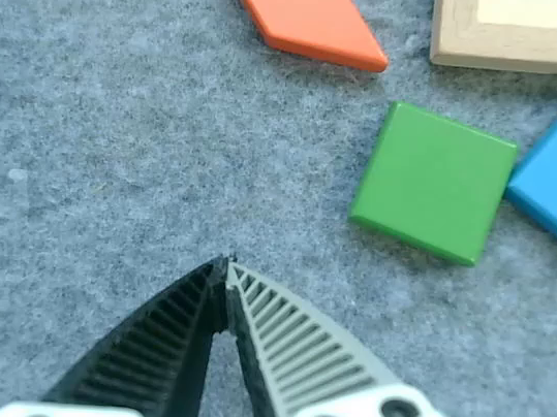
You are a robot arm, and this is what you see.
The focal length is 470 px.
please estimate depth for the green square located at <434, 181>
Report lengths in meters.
I'd estimate 0.124 meters.
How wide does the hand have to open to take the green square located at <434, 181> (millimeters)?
Maybe 34 millimeters.
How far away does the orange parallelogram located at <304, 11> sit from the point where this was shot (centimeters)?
Depth: 13.1 centimeters.
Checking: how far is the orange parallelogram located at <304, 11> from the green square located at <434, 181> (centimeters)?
Approximately 5.9 centimeters.
